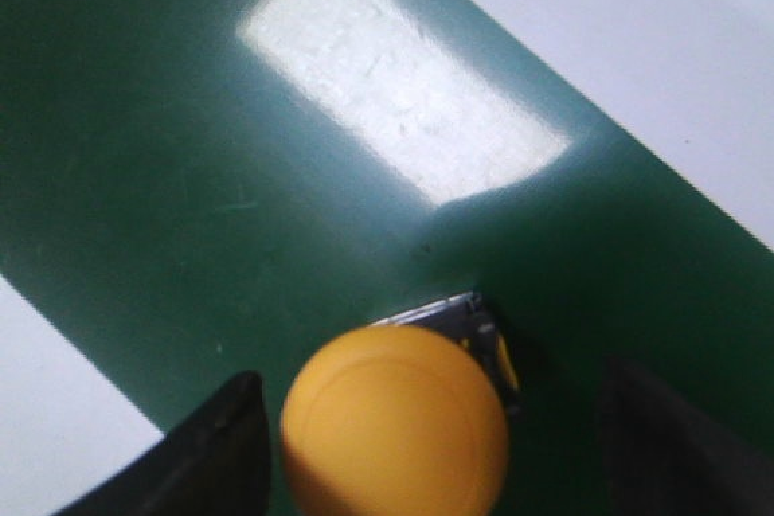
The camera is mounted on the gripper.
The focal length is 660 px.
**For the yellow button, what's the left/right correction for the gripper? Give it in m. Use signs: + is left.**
0.007

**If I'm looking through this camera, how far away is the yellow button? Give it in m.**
0.096

